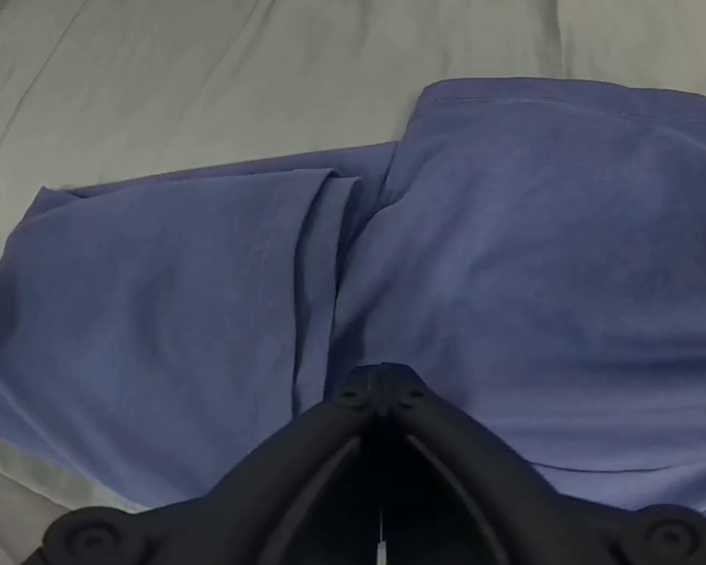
(1) Work out how far the spot at x=567, y=465 is from the camera's viewpoint. I need it in centimeters. A rough figure will do. Answer in JSON.
Solution: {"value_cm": 13}
(2) Say the depth of the spot at x=226, y=113. I need it in centimeters. A rough figure will do. Answer in JSON.
Solution: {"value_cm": 23}
(3) Camera-to-spot at x=100, y=54 range, in centimeters? A rough figure will do. Answer in JSON.
Solution: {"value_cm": 29}
(4) Tell me the distance from the viewpoint to the spot at x=380, y=382. I need it in centimeters. A rough figure will do. Answer in JSON.
Solution: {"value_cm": 10}
(5) Say the depth of the spot at x=333, y=452. I need it in centimeters. A rough figure will do. Answer in JSON.
Solution: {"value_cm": 8}
